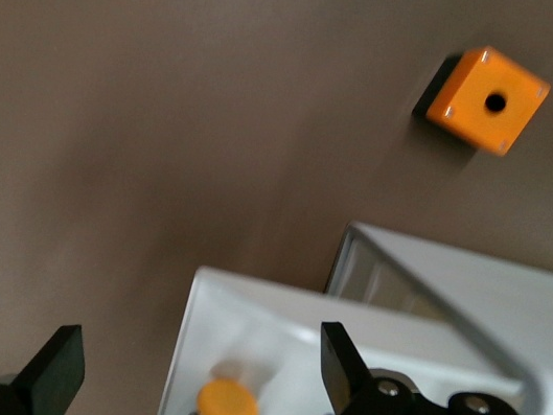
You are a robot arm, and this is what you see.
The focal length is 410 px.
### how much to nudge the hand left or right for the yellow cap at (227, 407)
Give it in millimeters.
10 mm to the right

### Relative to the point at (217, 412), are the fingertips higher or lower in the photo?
higher

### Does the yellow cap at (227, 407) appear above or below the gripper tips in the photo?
below

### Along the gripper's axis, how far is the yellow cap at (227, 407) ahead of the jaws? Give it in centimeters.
about 6.4 cm

